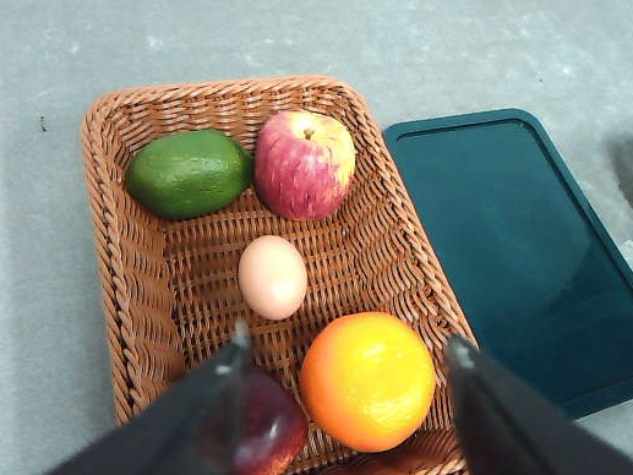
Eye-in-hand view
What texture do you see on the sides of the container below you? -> A woven wicker texture
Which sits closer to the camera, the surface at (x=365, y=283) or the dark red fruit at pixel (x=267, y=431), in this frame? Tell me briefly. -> Closer: the dark red fruit at pixel (x=267, y=431)
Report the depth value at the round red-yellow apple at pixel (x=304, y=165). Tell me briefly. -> Around 36.0 cm.
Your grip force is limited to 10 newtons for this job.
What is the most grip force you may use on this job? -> I may use at most 10 newtons of grip force.
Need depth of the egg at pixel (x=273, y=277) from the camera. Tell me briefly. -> 34.8 cm.
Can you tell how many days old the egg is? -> No, I can't tell its age
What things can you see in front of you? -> I can see a basket holding a green fruit, an apple, an egg, an orange fruit and a dark red fruit, with a dark teal tray beside it.
